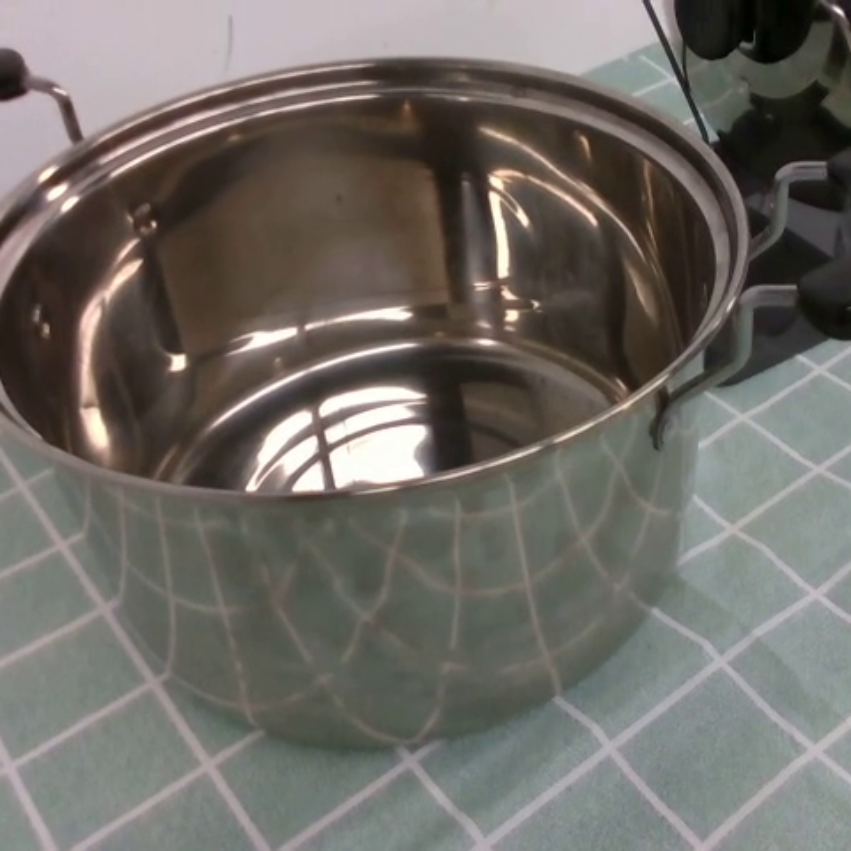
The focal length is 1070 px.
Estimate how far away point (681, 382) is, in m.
0.27
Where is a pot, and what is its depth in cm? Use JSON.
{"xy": [357, 337], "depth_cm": 45.4}
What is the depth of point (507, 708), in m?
0.33
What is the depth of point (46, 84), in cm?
35.9
